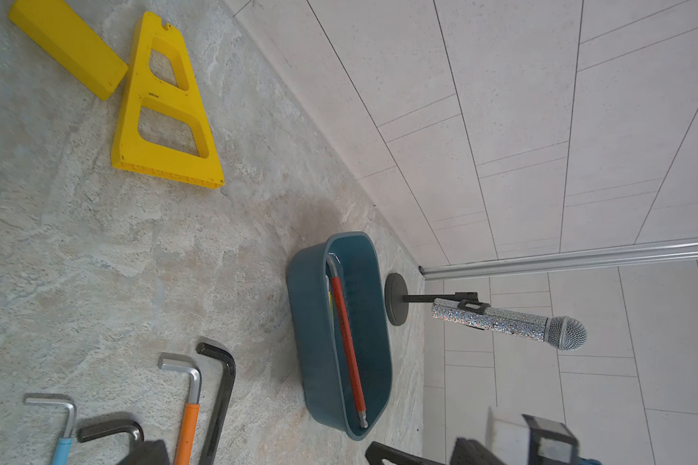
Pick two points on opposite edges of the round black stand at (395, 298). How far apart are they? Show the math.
True size ≈ 10.6 cm
Edge pixels: (395, 273), (397, 325)
Size in pixels = sqrt((397 - 395)^2 + (325 - 273)^2) = 52 px
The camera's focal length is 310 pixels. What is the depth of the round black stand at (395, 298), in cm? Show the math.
Distance from the camera = focal length * true size / size in pixels = 310 * 10.6 / 52 = 63.2 cm
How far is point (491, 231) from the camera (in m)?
0.707
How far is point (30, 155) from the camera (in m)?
0.191
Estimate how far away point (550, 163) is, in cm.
51.1
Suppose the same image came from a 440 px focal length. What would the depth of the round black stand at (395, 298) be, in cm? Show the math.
Distance from the camera = focal length * true size / size in pixels = 440 * 10.6 / 52 = 89.7 cm
